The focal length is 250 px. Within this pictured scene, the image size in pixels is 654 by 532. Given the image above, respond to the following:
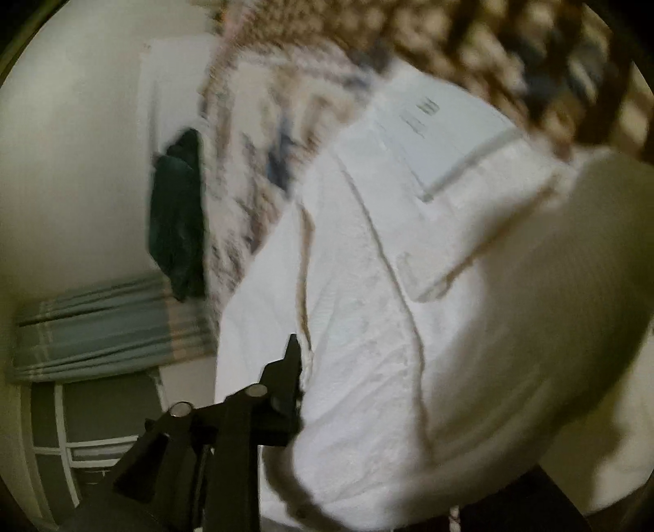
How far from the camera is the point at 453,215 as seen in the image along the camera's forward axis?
0.242 feet

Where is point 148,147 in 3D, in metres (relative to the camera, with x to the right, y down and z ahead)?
(-1.079, -0.793, 1.086)

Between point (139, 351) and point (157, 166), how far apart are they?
1301 millimetres

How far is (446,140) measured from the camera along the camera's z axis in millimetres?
75

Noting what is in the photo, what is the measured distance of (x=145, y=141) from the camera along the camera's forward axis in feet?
3.436

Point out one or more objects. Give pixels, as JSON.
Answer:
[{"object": "pants", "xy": [409, 287]}, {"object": "dark green garment", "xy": [176, 221]}, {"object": "striped curtain", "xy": [106, 323]}]

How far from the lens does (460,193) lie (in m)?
0.073

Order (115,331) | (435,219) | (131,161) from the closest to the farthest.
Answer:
(435,219) → (131,161) → (115,331)

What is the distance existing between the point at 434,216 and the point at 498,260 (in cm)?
2.8

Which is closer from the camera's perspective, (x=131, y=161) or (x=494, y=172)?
(x=494, y=172)

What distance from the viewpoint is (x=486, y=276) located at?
6.3 cm

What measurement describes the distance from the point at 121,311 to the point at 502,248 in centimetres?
231.7

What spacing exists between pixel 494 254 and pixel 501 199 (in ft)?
0.059

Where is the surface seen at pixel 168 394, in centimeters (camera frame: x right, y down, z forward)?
(-112.7, 83.0, 138.9)

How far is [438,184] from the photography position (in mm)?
79

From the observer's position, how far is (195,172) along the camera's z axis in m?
1.260

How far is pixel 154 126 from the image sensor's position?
40.01 inches

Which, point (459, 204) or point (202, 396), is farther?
point (202, 396)
